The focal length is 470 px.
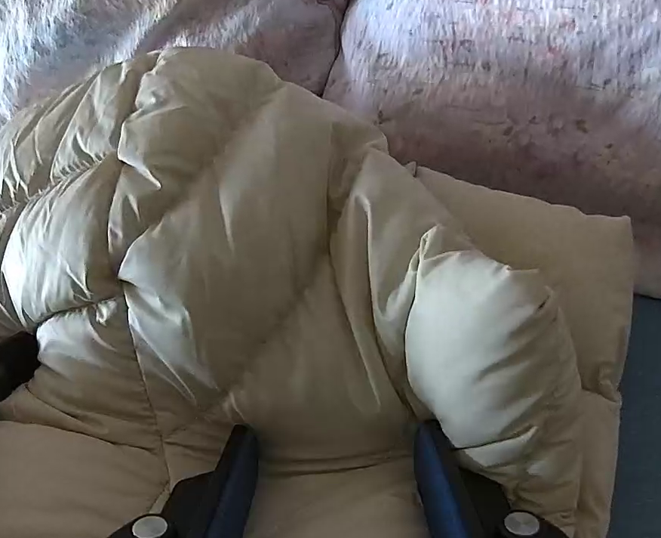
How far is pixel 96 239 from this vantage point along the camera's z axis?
112 mm

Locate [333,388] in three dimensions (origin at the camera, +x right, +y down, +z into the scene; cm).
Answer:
(0.1, 2.7, 10.3)

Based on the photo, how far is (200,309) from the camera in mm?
102

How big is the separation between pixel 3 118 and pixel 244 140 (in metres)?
0.280

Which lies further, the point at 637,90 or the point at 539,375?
the point at 637,90

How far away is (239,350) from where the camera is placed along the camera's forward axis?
0.103 meters

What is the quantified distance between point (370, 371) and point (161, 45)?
0.221m

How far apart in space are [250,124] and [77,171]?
0.055m

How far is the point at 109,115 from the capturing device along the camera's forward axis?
12.3cm

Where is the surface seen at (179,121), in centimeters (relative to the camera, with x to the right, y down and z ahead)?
(-4.0, -4.0, 11.6)

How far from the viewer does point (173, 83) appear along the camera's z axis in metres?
0.122

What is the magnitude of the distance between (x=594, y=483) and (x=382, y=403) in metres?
0.055

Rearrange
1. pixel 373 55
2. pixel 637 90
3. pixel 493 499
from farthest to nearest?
pixel 373 55 > pixel 637 90 > pixel 493 499

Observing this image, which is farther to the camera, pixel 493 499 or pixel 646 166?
pixel 646 166

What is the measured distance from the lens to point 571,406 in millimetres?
83

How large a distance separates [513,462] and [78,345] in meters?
0.108

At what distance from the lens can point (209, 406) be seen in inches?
4.18

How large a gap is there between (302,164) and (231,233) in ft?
0.078

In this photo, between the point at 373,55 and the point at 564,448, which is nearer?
the point at 564,448

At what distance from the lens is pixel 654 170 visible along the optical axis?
0.158m

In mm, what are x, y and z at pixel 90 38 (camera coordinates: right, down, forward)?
(-142, -143, 228)

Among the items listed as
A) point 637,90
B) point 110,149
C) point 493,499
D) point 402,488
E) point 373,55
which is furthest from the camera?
point 373,55

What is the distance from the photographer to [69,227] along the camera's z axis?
115mm
